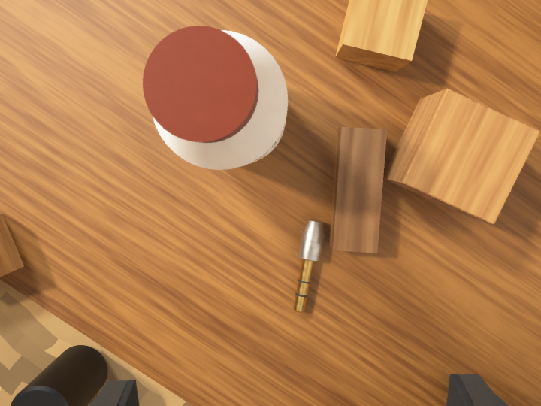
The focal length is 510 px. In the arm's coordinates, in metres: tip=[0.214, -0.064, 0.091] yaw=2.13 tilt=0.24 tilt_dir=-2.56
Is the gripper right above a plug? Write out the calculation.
Plug: at (308, 256)
Going straight down, the gripper lands at: (285, 259)
Gap right in the picture ≈ 0.012 m
Gap up in the picture ≈ 0.003 m
Picture right, in the arm's axes = (cos(yaw), sin(yaw)) = (cos(2.13), sin(2.13)) = (-0.531, 0.848)
Picture up, in the arm's axes = (-sin(yaw), cos(yaw)) = (-0.848, -0.531)
Move = gap right × picture right + gap up × picture up = 0.012 × (-0.531, 0.848) + 0.003 × (-0.848, -0.531) = (-0.009, 0.009) m
New position = tip + move = (0.214, -0.064) + (-0.009, 0.009) = (0.205, -0.055) m
Length of the move = √((-0.009)² + 0.009²) = 0.013 m
Lined up (within 0.02 m)? 0.013 < 0.02, so yes
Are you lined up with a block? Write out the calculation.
Block: at (358, 189)
Going straight down, the gripper lands at: (285, 259)
Gap right in the picture ≈ 0.037 m
Gap up in the picture ≈ 0.038 m
Picture right, in the arm's axes = (cos(yaw), sin(yaw)) = (cos(2.13), sin(2.13)) = (-0.531, 0.848)
Picture up, in the arm's axes = (-sin(yaw), cos(yaw)) = (-0.848, -0.531)
Move = gap right × picture right + gap up × picture up = 0.037 × (-0.531, 0.848) + 0.038 × (-0.848, -0.531) = (-0.052, 0.011) m
New position = tip + move = (0.214, -0.064) + (-0.052, 0.011) = (0.162, -0.053) m
Length of the move = √((-0.052)² + 0.011²) = 0.053 m
Lined up (within 0.02 m)? 0.053 ≥ 0.02, so no
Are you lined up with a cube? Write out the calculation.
Cube: at (381, 32)
Going straight down, the gripper lands at: (285, 259)
Gap right in the picture ≈ 0.046 m
Gap up in the picture ≈ 0.111 m
Picture right, in the arm's axes = (cos(yaw), sin(yaw)) = (cos(2.13), sin(2.13)) = (-0.531, 0.848)
Picture up, in the arm's axes = (-sin(yaw), cos(yaw)) = (-0.848, -0.531)
Move = gap right × picture right + gap up × picture up = 0.046 × (-0.531, 0.848) + 0.111 × (-0.848, -0.531) = (-0.119, -0.020) m
New position = tip + move = (0.214, -0.064) + (-0.119, -0.020) = (0.095, -0.084) m
Length of the move = √((-0.119)² + (-0.020)²) = 0.121 m
Lined up (within 0.02 m)? 0.121 ≥ 0.02, so no
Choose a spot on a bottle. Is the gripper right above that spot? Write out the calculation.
Bottle: at (216, 97)
Going straight down, the gripper lands at: (285, 259)
Gap right in the picture ≈ -0.018 m
Gap up in the picture ≈ 0.073 m
Picture right, in the arm's axes = (cos(yaw), sin(yaw)) = (cos(2.13), sin(2.13)) = (-0.531, 0.848)
Picture up, in the arm's axes = (-sin(yaw), cos(yaw)) = (-0.848, -0.531)
Move = gap right × picture right + gap up × picture up = -0.018 × (-0.531, 0.848) + 0.073 × (-0.848, -0.531) = (-0.052, -0.054) m
New position = tip + move = (0.214, -0.064) + (-0.052, -0.054) = (0.162, -0.118) m
Length of the move = √((-0.052)² + (-0.054)²) = 0.075 m
Lined up (within 0.02 m)? 0.075 ≥ 0.02, so no
